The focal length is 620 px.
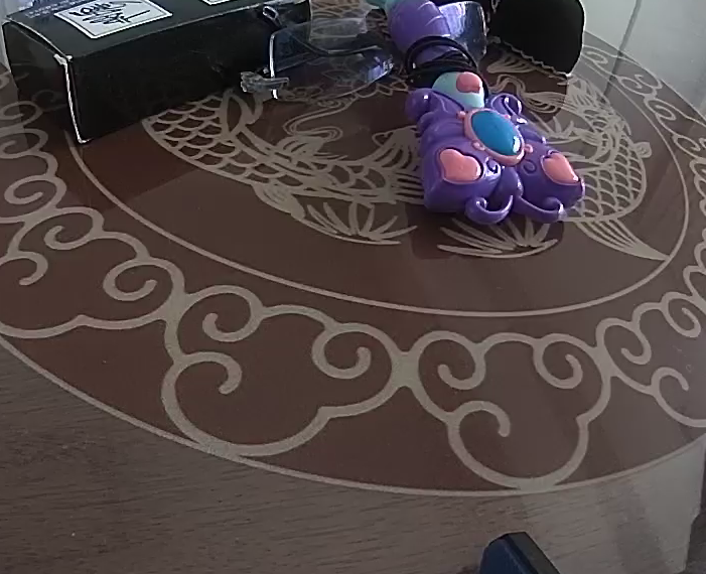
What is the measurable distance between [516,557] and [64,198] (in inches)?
5.88

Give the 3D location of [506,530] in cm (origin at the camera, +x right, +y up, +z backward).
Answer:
(3.4, -4.9, -11.9)

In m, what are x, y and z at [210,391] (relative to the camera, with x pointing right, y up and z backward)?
(-0.030, -0.023, -0.130)

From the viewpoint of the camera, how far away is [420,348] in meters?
0.148

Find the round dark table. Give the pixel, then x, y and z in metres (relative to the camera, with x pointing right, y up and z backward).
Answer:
(232, 571), at (-0.021, -0.052, -0.104)

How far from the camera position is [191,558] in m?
0.104

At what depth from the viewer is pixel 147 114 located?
195mm

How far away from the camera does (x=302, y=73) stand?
8.55 inches

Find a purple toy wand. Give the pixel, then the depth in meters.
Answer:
(483,148), 0.178 meters

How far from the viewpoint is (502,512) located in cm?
12.2

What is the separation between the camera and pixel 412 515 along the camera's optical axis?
118 mm

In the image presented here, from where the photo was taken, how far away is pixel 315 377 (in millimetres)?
137

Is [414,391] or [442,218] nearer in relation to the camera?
[414,391]

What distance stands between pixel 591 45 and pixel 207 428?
310mm

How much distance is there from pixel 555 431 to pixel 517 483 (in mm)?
18

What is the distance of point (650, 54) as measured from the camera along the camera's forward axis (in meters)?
0.340

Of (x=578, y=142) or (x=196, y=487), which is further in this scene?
(x=578, y=142)

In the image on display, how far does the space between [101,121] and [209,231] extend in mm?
59
